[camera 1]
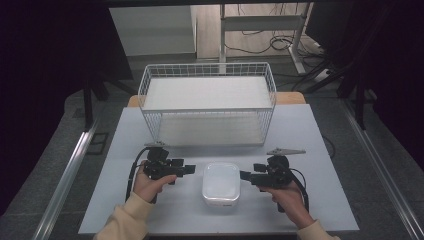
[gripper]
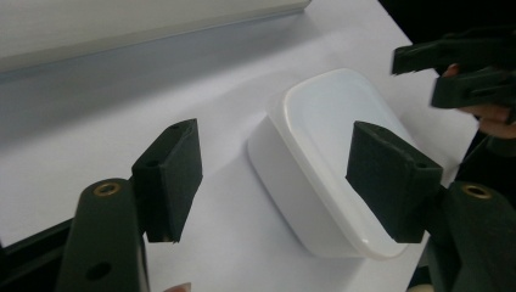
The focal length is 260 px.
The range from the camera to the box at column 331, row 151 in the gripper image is 16.0 cm.
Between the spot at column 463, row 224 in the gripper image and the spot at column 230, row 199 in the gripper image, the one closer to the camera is the spot at column 463, row 224 in the gripper image.
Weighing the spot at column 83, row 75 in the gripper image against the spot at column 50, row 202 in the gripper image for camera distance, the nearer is the spot at column 50, row 202 in the gripper image.
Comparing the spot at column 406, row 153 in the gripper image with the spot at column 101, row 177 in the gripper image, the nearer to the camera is the spot at column 406, row 153 in the gripper image.
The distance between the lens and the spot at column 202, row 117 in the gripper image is 20.2 cm.
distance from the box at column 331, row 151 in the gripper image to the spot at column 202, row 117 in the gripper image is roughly 9.9 cm
